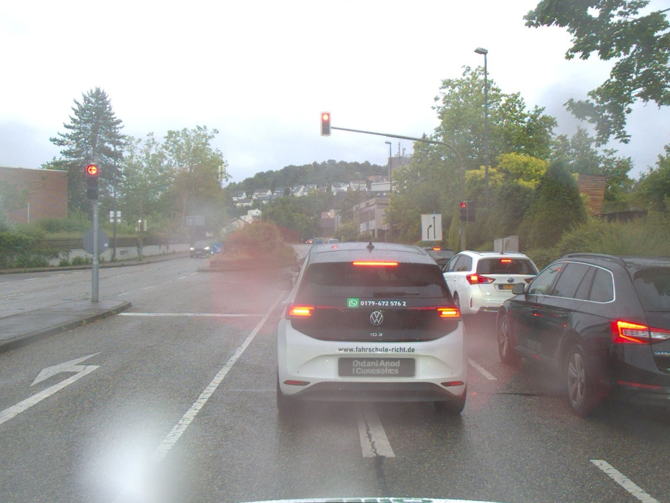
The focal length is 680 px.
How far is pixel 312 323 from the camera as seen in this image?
579 cm

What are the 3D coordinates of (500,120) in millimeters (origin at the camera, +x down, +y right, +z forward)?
(-10222, 13531, 55155)

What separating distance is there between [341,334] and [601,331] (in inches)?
90.7

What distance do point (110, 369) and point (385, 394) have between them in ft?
13.6

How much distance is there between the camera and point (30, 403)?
6611 mm

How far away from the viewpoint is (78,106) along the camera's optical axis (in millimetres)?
79676

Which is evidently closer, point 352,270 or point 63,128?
point 352,270

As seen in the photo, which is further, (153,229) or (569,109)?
(153,229)

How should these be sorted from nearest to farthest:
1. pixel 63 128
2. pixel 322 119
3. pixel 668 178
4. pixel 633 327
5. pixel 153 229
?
pixel 633 327, pixel 668 178, pixel 322 119, pixel 153 229, pixel 63 128

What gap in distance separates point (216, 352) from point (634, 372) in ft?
19.6

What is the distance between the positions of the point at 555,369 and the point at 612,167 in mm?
76566

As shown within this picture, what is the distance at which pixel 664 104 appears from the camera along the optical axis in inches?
595

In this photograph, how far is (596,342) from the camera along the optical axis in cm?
599

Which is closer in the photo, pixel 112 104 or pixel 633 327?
pixel 633 327

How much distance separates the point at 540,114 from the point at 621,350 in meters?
54.2

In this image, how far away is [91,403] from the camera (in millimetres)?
6730

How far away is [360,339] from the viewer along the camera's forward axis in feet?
18.8

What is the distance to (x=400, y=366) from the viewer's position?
573cm

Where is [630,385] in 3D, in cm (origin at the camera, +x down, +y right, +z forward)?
(104, 242, 553)

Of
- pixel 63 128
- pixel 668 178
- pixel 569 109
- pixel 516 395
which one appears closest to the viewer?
pixel 516 395

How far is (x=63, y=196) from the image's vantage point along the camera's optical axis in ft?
259

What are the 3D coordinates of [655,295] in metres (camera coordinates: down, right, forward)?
(0.35, 2.67, 5.59)

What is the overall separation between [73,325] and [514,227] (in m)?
20.8
